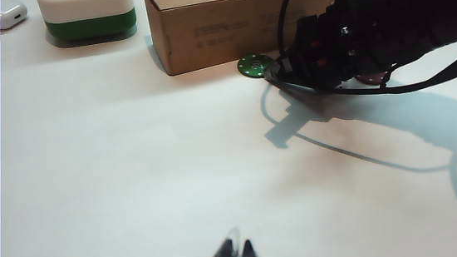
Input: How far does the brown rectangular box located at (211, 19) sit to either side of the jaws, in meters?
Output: left: 0.050
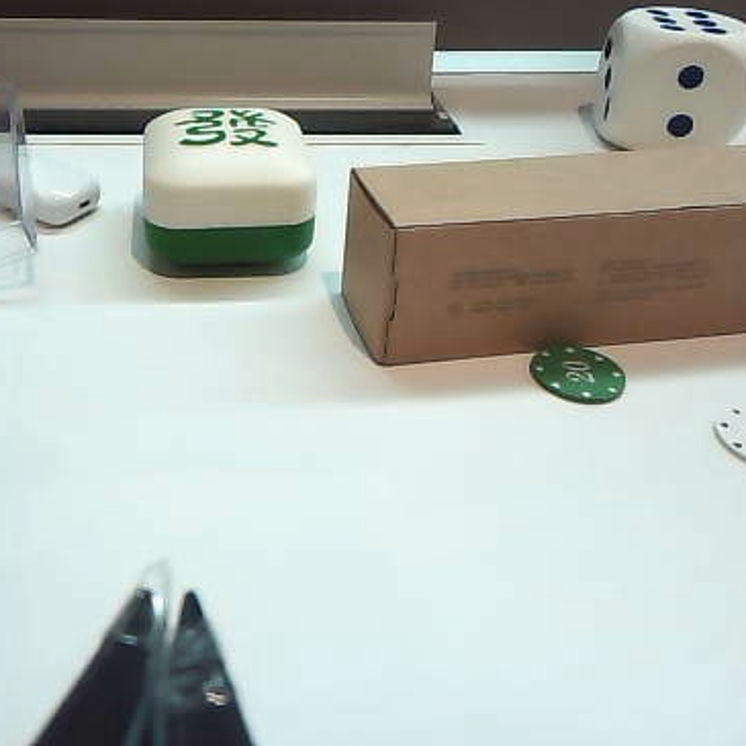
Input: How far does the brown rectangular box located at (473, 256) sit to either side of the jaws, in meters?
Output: right: 0.098
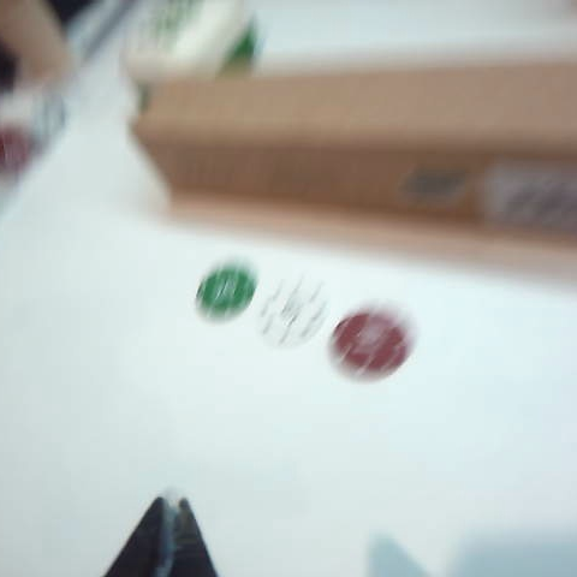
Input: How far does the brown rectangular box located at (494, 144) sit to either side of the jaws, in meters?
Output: right: 0.125
